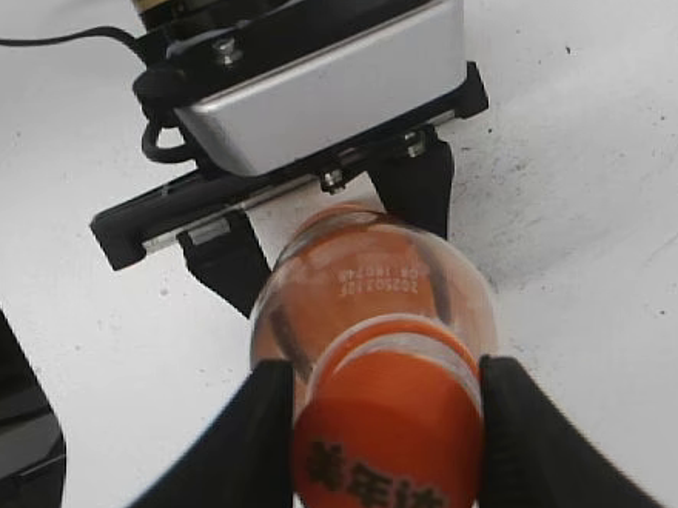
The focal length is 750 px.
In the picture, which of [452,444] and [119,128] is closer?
[452,444]

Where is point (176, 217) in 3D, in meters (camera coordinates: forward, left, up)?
(0.257, 0.054, 0.012)

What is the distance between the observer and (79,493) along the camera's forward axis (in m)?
0.357

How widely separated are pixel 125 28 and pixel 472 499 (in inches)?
11.39

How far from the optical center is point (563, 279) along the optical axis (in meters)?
0.346

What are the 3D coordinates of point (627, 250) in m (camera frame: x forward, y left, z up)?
(0.344, -0.135, 0.002)

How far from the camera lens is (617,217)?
1.125 ft

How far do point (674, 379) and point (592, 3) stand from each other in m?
0.178

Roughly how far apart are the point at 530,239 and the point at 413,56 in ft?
0.604

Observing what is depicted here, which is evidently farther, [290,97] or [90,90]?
[90,90]

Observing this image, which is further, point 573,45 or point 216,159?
point 573,45

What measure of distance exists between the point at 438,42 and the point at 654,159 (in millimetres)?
200

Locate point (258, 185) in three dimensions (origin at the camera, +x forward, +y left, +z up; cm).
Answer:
(25.2, 2.6, 2.3)

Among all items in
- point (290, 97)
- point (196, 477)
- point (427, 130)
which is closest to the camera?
point (196, 477)

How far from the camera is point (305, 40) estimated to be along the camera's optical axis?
0.587ft

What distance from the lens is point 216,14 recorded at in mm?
224

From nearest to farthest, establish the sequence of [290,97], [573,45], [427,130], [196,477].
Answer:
[196,477] → [290,97] → [427,130] → [573,45]

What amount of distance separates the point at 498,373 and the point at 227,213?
169 mm

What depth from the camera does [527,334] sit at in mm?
349

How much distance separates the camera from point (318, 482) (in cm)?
10.9

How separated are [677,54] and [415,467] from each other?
29.7cm

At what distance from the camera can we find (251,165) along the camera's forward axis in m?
0.183

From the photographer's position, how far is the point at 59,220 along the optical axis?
347mm
